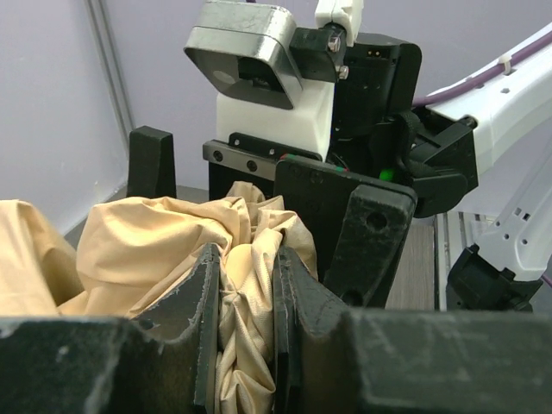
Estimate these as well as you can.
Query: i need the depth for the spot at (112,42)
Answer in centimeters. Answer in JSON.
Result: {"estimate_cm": 78.9}
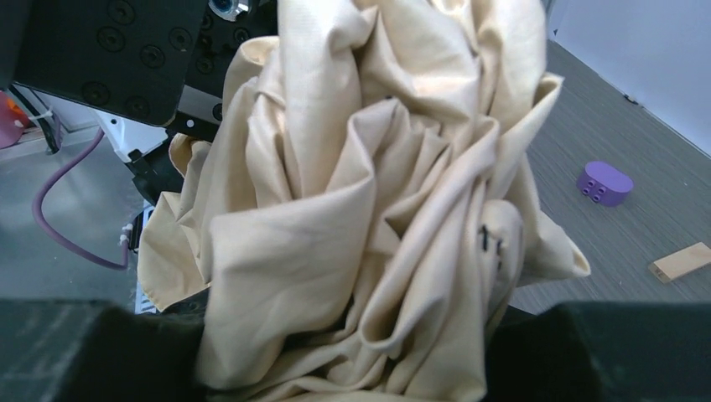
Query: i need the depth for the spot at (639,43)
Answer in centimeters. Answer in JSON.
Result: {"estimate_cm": 61.9}
